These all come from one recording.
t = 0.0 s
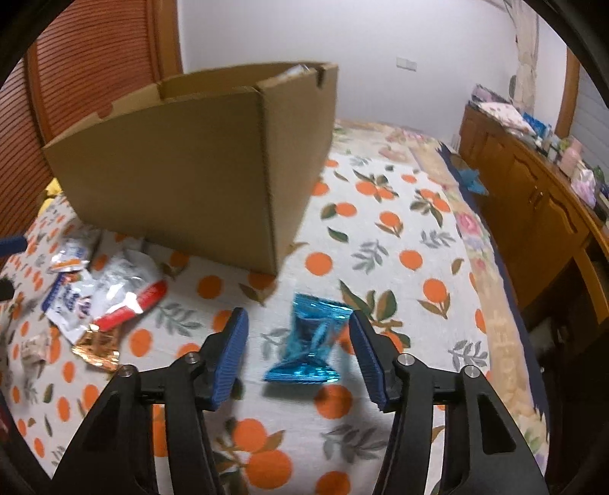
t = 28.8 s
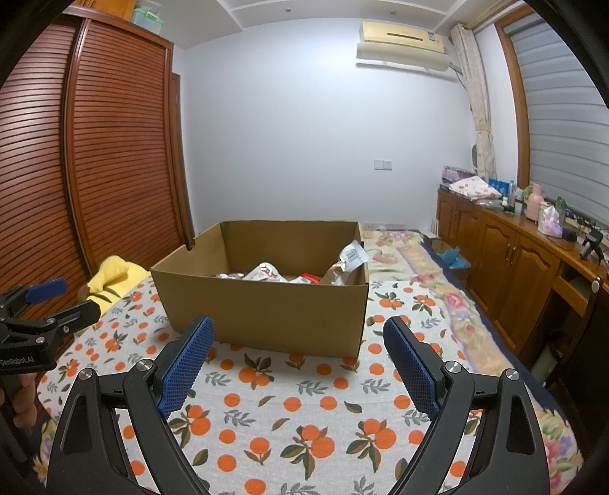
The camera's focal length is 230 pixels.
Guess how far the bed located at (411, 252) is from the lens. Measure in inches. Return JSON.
{"result_in": 47.0}
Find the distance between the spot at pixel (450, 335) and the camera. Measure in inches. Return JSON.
{"result_in": 11.4}
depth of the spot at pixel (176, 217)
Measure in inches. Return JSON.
{"result_in": 49.6}
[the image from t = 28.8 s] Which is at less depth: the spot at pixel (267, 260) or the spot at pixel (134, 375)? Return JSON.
{"result": "spot at pixel (134, 375)"}
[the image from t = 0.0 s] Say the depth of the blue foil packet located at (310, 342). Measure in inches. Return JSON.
{"result_in": 4.5}
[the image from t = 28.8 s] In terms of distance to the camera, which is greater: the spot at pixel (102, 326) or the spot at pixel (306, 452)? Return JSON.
{"result": "spot at pixel (102, 326)"}
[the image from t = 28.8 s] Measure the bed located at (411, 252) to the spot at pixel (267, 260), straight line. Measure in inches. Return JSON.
{"result_in": 38.6}
